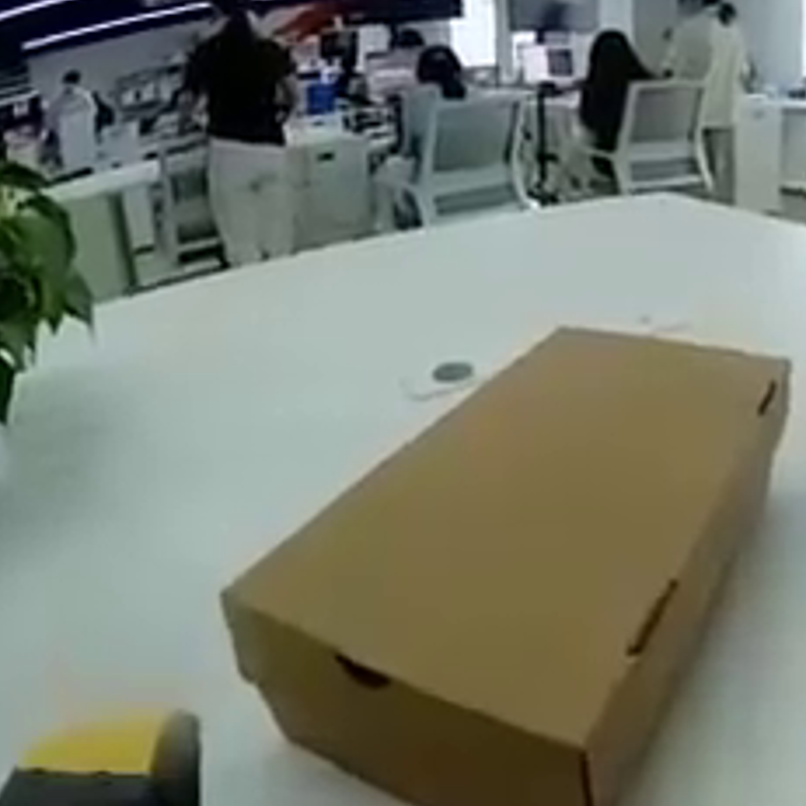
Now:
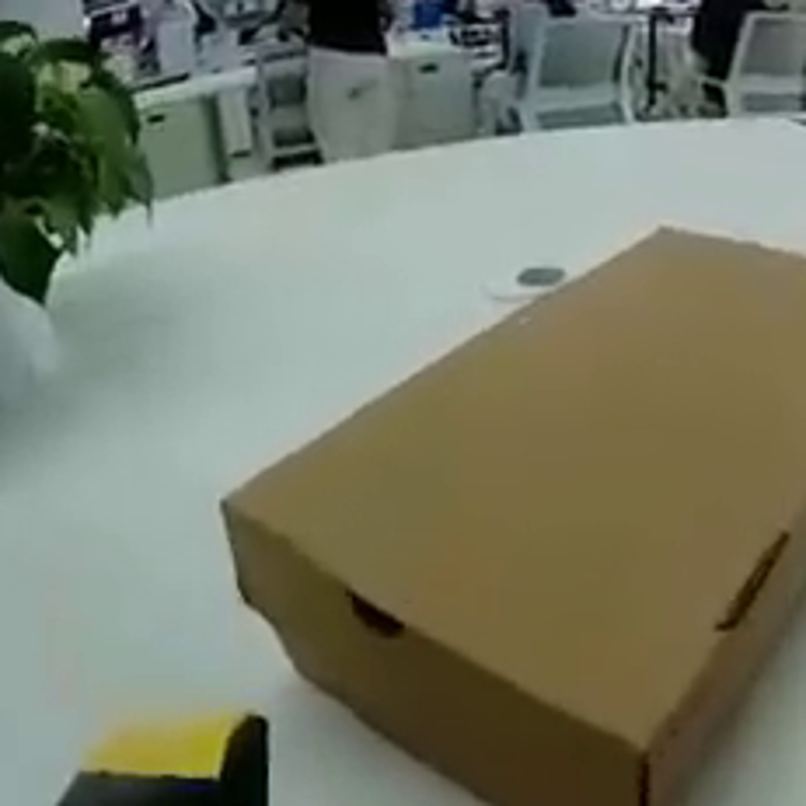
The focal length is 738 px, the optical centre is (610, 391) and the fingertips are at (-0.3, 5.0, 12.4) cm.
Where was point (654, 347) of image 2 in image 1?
[561, 439]
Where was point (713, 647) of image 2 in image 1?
[627, 668]
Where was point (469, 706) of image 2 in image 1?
[441, 737]
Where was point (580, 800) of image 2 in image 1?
[532, 803]
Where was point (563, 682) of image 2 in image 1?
[515, 704]
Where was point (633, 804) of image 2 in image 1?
[579, 795]
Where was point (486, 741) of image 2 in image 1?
[455, 766]
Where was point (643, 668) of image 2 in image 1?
[575, 687]
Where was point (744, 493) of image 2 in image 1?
[643, 551]
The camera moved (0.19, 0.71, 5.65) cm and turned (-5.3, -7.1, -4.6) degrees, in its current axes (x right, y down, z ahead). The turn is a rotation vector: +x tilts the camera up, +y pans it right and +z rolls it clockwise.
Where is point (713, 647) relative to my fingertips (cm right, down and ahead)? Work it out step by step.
Same point in image 1: (627, 668)
Lens distortion: too large to triangulate
Depth ≈ 16.5 cm
Right of the camera ≈ 2.4 cm
Down from the camera ≈ 6.0 cm
Offset = (right, down, depth) - fingertips = (2.4, 6.0, 16.5) - (-0.3, 5.0, 12.4) = (2.7, 1.0, 4.1) cm
Between the fingers? no
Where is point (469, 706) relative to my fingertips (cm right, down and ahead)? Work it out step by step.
Same point in image 1: (441, 737)
Lens distortion: too large to triangulate
Depth ≈ 17.5 cm
Right of the camera ≈ -3.6 cm
Down from the camera ≈ 8.1 cm
Offset = (right, down, depth) - fingertips = (-3.6, 8.1, 17.5) - (-0.3, 5.0, 12.4) = (-3.3, 3.1, 5.1) cm
Between the fingers? no
